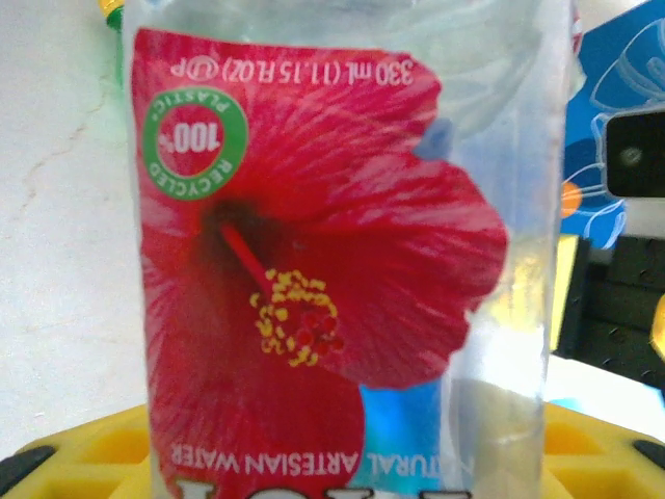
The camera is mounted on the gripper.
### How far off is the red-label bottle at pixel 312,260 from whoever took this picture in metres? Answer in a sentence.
The photo places the red-label bottle at pixel 312,260 at a depth of 0.056 m.

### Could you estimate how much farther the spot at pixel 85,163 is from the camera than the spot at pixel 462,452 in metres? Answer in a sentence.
The distance from the camera to the spot at pixel 85,163 minus the distance to the spot at pixel 462,452 comes out to 0.214 m.

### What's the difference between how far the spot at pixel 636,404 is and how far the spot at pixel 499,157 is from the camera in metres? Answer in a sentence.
The depth gap between the spot at pixel 499,157 and the farther spot at pixel 636,404 is 0.546 m.

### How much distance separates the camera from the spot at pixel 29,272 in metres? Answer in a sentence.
From where the picture was taken, the spot at pixel 29,272 is about 0.217 m away.

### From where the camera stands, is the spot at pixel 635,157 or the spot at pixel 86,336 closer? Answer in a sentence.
Between the spot at pixel 635,157 and the spot at pixel 86,336, the one more in the foreground is the spot at pixel 635,157.

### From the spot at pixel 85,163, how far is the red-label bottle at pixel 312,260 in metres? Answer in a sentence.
The distance of the spot at pixel 85,163 from the red-label bottle at pixel 312,260 is about 0.271 m.

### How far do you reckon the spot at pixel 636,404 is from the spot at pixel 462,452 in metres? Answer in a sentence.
The spot at pixel 636,404 and the spot at pixel 462,452 sit about 0.732 m from each other.

